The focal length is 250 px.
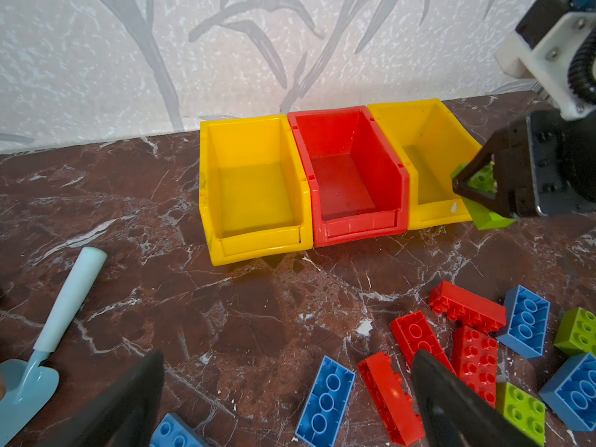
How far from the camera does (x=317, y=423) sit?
0.22 meters

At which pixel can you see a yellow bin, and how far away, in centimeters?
[256, 189], 37.6 centimeters

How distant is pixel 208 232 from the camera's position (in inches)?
10.60

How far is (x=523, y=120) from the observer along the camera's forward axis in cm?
17.1

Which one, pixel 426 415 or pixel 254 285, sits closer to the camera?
pixel 426 415

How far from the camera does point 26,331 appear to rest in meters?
0.25

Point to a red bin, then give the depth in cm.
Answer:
[348, 173], 40.4 cm

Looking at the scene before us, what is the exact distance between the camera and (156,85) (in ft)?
1.33

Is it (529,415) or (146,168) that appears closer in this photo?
(529,415)

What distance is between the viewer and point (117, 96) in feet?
1.32

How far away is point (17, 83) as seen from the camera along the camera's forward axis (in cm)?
35.4

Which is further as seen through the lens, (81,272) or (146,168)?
(146,168)

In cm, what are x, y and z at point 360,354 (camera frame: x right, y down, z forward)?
(6.5, 12.8, 26.9)

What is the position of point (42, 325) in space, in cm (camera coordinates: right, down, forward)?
(-27.6, 10.3, 25.9)

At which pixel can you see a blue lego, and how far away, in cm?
[326,399], 23.0 cm

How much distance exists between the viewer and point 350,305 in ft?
0.97

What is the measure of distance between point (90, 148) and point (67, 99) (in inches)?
2.93

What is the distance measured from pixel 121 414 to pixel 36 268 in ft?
1.14

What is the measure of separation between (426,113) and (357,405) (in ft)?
1.27

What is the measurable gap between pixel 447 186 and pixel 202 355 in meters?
0.39
